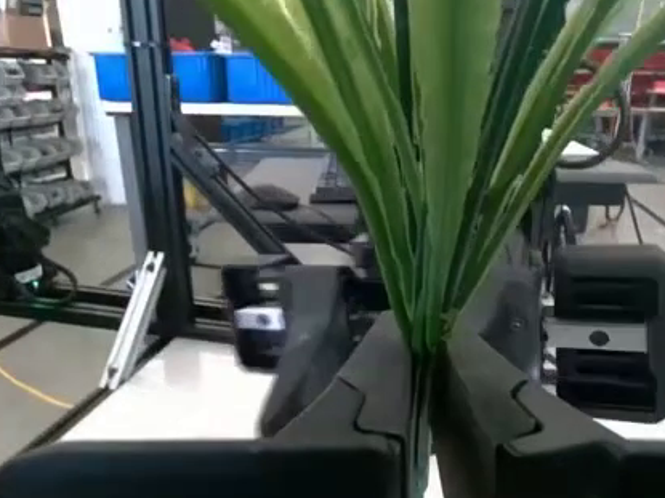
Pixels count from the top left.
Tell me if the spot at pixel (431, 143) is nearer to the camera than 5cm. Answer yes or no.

No.

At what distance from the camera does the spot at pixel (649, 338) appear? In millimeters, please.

164mm.

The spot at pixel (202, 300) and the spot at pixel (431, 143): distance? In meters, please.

0.633m.

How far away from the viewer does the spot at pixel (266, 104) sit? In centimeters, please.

230.4cm.

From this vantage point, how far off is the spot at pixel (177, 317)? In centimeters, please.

62.3cm.

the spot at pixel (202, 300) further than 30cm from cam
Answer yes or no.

Yes.

